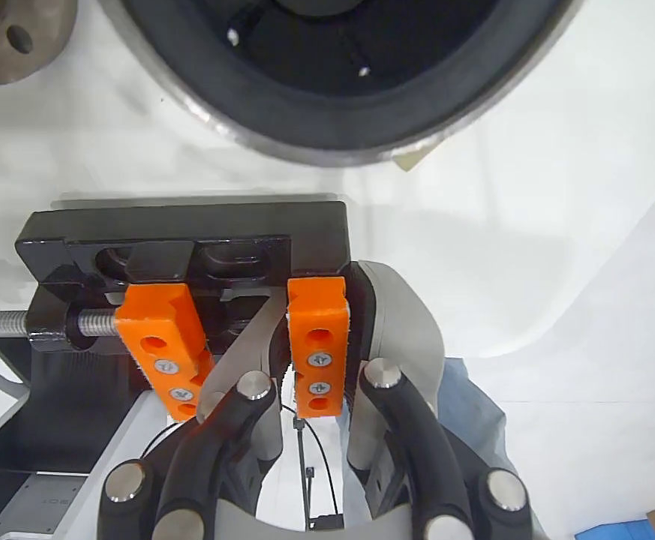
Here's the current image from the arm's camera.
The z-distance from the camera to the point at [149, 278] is 116 mm.
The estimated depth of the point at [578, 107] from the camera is 111 mm.
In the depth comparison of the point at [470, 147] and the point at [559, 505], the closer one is the point at [470, 147].
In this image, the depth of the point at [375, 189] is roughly 128 mm.
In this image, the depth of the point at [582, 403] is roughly 1392 mm.
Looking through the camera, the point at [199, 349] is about 125 mm away.
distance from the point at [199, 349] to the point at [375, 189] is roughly 83 mm
